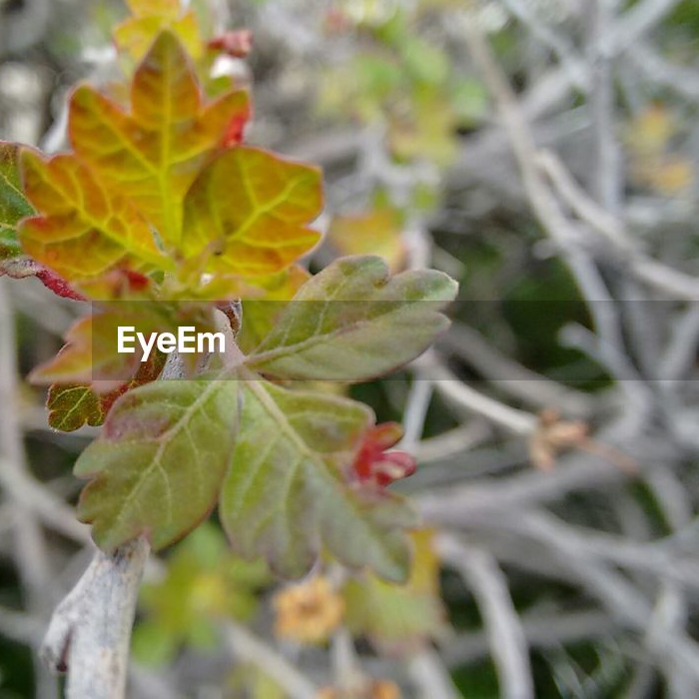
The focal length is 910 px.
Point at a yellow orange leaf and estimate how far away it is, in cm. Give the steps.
Pixel: (156, 135)
Opposite edges: (125, 194), (189, 58)
Apparent size = sqrt((189 - 125)^2 + (194 - 58)^2) = 150 px
Physical size ≈ 1.3 cm
Distance from the camera = focal length * physical size / apparent size = 910 * 1.3 / 150 = 7.9 cm
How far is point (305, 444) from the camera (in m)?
0.081
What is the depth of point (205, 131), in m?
0.079
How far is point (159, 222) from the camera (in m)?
0.084
